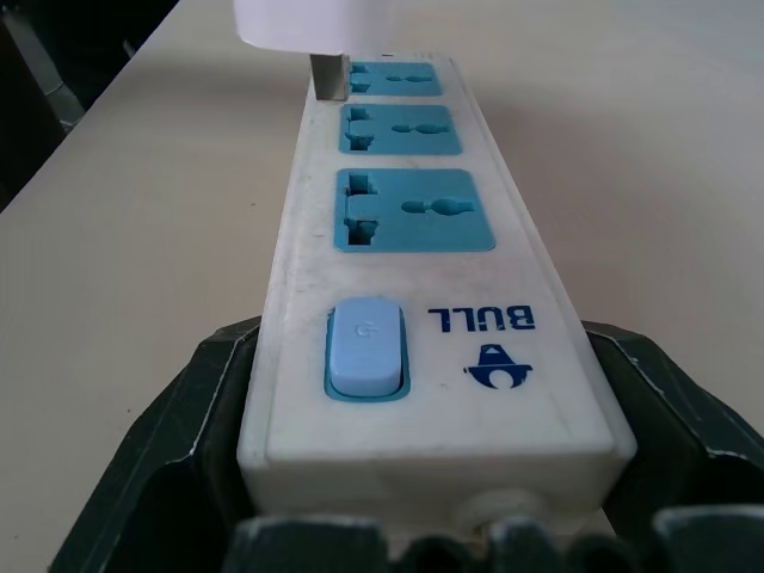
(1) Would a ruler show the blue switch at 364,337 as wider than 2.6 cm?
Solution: No.
